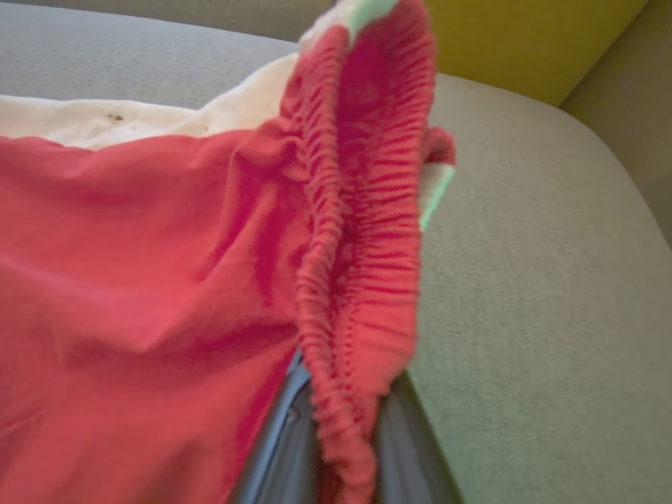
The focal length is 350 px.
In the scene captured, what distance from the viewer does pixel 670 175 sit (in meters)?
0.365

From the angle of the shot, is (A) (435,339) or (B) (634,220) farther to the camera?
(B) (634,220)

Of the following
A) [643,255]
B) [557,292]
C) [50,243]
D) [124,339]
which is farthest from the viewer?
[643,255]

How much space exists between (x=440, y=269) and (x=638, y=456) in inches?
5.33

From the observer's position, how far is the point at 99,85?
0.242m

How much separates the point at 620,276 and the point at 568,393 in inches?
4.27

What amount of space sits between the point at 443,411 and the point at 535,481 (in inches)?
1.95

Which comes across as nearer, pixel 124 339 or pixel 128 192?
pixel 124 339

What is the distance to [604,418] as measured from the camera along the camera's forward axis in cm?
16.4

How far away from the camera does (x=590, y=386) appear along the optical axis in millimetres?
173

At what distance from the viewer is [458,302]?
0.187 m

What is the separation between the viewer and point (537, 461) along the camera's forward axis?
14.7 centimetres

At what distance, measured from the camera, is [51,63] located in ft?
0.799

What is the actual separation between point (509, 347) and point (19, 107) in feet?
1.025

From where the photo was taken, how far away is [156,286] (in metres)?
0.155

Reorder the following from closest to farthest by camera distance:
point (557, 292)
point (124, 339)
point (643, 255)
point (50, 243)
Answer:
1. point (124, 339)
2. point (50, 243)
3. point (557, 292)
4. point (643, 255)

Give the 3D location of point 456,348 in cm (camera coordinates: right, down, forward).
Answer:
(6.1, 4.9, 17.1)

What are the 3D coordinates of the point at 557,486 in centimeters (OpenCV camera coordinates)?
(10.0, 10.5, 14.2)

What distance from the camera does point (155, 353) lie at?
0.435 feet

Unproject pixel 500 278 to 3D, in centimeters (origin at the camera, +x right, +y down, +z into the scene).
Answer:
(9.8, 1.6, 20.2)

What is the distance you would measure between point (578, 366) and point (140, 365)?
0.214 meters

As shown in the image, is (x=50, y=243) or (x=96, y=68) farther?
(x=96, y=68)

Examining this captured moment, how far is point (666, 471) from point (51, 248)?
31.9 centimetres
